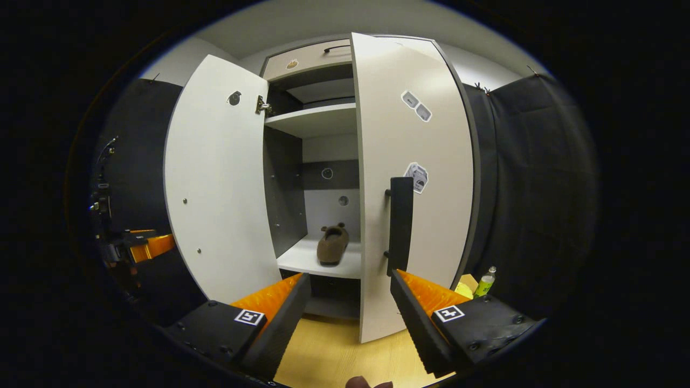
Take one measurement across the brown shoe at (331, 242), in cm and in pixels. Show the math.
Physical size: about 7.6 cm
Endpoints: (320, 240), (346, 246)
Apparent size = sqrt((346 - 320)^2 + (246 - 240)^2) = 27 px
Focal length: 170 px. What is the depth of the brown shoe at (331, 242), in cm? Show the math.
Distance from the camera = focal length * physical size / apparent size = 170 * 7.6 / 27 = 47.9 cm
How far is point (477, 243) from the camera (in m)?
0.929
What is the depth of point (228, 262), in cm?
25.9
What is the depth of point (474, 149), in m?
0.278
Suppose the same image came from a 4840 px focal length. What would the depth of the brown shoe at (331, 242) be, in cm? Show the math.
Distance from the camera = focal length * physical size / apparent size = 4840 * 7.6 / 27 = 1362.4 cm
